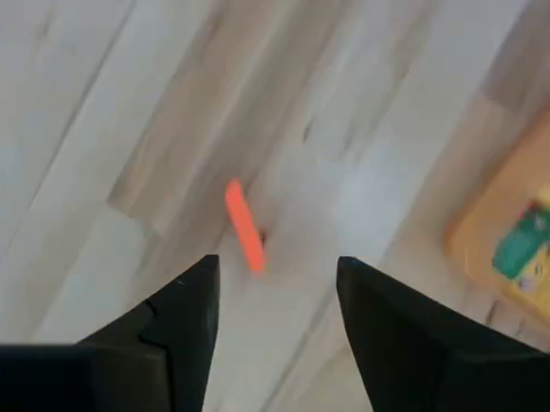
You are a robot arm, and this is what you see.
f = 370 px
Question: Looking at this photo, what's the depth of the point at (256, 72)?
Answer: approx. 23.7 cm

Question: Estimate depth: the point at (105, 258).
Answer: approx. 23.3 cm

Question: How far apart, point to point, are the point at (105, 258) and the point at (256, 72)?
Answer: approx. 15.4 cm

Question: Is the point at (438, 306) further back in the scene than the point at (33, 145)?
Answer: no

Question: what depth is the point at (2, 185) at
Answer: approx. 22.8 cm

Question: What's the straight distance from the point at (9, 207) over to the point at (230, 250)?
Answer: approx. 14.8 cm

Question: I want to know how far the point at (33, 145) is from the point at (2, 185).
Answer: approx. 3.4 cm

